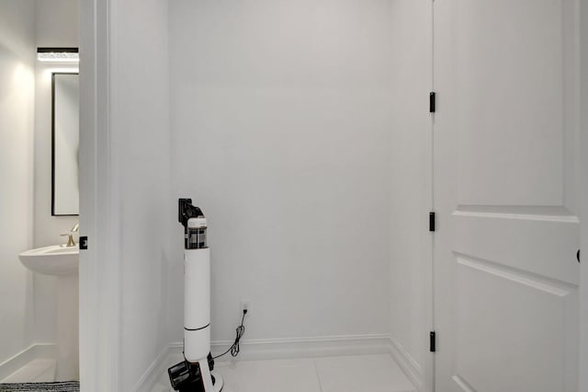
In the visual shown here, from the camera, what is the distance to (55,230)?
2.07 m

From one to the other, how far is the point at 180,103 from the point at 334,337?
2.03 meters

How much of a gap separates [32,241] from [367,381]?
8.28 feet

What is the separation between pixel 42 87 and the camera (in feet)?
6.77

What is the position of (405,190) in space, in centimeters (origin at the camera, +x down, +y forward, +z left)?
(-4, 188, -75)

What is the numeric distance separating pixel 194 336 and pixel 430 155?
1.66 meters

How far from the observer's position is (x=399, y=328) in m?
1.94

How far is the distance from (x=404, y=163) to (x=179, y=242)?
1670 mm

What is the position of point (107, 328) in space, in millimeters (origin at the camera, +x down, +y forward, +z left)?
(607, 1285, 856)

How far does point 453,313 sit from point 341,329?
888 mm

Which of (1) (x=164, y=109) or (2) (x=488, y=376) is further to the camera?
(1) (x=164, y=109)

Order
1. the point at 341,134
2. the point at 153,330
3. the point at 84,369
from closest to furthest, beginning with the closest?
the point at 84,369, the point at 153,330, the point at 341,134

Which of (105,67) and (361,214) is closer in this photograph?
(105,67)

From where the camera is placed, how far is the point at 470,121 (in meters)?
1.27

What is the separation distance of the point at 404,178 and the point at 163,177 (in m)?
1.64

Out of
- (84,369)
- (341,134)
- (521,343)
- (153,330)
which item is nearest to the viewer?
(521,343)

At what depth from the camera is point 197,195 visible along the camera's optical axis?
79.2 inches

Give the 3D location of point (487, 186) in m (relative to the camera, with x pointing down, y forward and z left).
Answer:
(-0.04, 1.18, -0.82)

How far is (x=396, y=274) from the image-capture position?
6.57 feet

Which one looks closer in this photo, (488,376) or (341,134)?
(488,376)

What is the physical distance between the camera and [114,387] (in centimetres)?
131

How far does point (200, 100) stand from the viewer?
2.02 m

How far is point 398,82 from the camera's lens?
6.53ft
